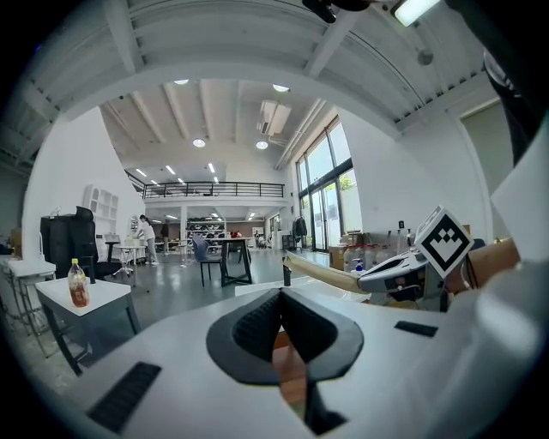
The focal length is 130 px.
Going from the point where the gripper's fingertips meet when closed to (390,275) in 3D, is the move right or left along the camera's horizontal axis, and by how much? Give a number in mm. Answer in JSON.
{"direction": "right", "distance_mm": 169}

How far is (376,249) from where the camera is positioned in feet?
5.994

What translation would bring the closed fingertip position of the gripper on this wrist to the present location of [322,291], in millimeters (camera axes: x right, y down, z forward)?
(249, 327, 546)

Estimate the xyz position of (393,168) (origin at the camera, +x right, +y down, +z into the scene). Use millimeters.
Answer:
(2164, -1022, 1824)

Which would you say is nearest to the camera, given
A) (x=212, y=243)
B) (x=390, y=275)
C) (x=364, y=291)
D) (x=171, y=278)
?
(x=390, y=275)

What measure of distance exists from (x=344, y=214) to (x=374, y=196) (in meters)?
1.289

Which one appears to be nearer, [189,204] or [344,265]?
[344,265]

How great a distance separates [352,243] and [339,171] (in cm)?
224.5

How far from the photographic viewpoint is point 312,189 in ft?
16.005

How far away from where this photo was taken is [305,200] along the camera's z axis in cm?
552.2

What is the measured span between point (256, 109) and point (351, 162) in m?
4.205

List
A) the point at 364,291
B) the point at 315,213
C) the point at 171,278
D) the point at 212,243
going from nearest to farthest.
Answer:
the point at 364,291, the point at 171,278, the point at 315,213, the point at 212,243

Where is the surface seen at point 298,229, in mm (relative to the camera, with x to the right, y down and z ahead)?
(861, 250, 5208)

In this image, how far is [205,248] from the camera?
2063 mm

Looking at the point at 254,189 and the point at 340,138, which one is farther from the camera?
the point at 254,189

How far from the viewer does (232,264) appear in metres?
3.338

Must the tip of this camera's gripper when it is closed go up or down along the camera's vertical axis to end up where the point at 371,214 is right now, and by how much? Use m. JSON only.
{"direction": "up", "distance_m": 0.237}

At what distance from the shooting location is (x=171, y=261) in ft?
11.232

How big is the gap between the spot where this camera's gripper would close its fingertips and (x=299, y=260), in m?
0.163

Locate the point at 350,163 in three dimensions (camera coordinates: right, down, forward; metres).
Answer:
(1.993, -1.631, 3.063)

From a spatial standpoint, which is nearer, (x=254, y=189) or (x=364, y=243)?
(x=364, y=243)

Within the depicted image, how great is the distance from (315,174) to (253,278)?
4318mm

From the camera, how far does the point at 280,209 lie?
6.581 m

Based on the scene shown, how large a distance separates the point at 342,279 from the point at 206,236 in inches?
253.44

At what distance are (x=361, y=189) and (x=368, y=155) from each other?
30.97 inches

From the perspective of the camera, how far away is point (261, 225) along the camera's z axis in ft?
22.820

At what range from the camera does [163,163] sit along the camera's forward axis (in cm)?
573.5
